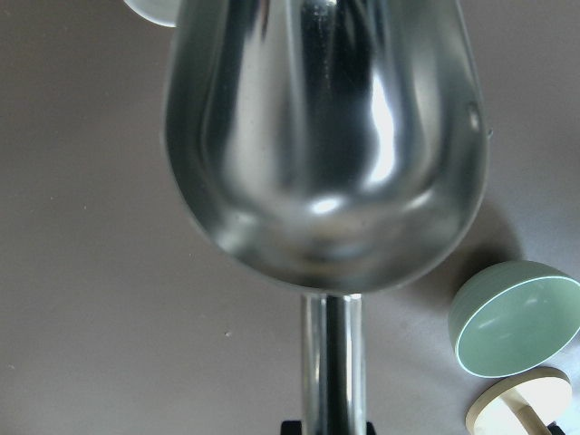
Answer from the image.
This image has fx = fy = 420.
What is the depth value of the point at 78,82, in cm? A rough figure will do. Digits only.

27

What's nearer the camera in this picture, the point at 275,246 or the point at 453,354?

point at 275,246

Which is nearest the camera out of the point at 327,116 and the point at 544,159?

point at 327,116

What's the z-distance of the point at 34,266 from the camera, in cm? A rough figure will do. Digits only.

33

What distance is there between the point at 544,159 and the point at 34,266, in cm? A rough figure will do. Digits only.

44

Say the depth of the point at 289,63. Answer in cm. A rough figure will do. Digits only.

14

